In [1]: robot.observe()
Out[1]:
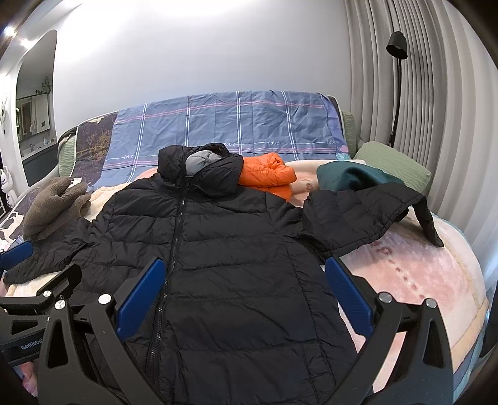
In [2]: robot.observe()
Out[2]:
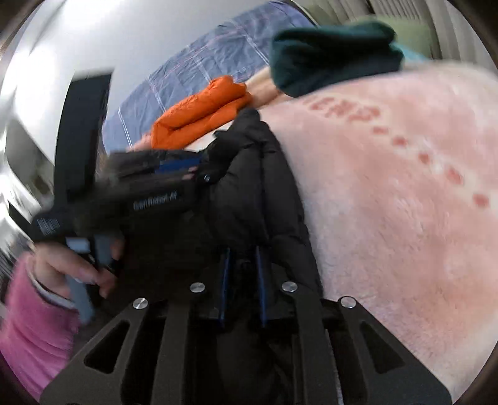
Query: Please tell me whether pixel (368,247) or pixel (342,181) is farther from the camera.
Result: pixel (342,181)
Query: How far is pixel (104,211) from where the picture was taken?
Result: 76 mm
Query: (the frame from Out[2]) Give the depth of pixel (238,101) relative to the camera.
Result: 359 mm
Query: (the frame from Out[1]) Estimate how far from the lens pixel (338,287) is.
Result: 86 mm
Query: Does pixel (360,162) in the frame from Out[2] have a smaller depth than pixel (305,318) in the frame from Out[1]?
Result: yes
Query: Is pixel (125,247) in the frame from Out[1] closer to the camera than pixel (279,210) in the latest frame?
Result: no
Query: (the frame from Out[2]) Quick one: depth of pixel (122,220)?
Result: 82 mm
